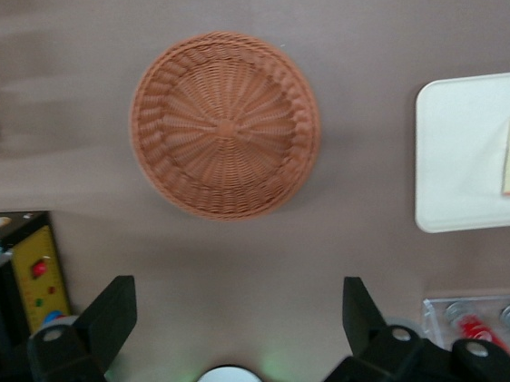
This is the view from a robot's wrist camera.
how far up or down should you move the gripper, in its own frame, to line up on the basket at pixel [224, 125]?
Up by 2.1 inches
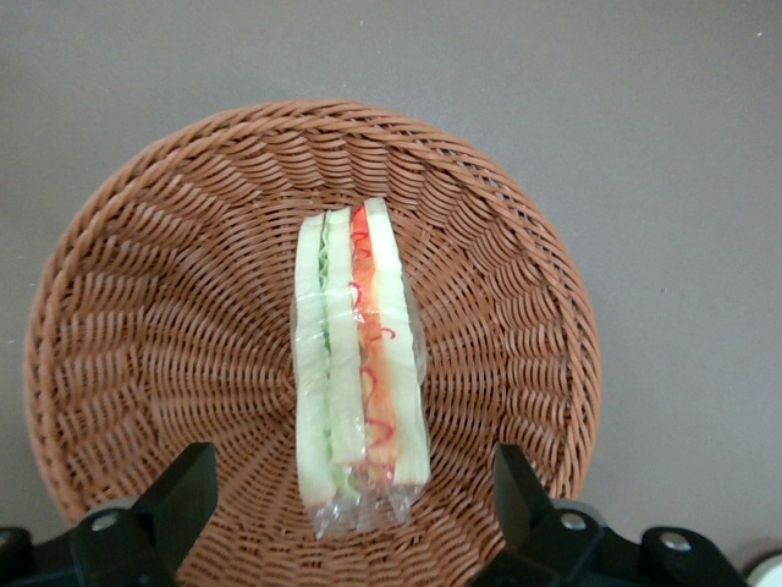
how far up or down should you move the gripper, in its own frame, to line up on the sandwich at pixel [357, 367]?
Up by 0.9 inches
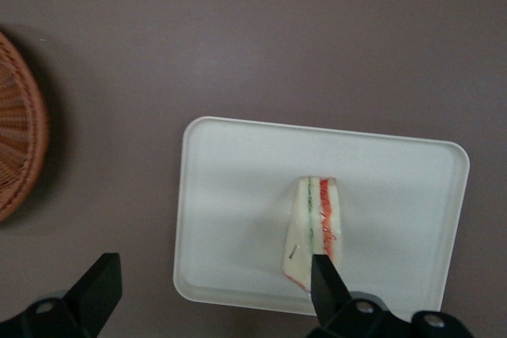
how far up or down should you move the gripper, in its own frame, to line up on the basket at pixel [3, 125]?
Up by 1.8 inches
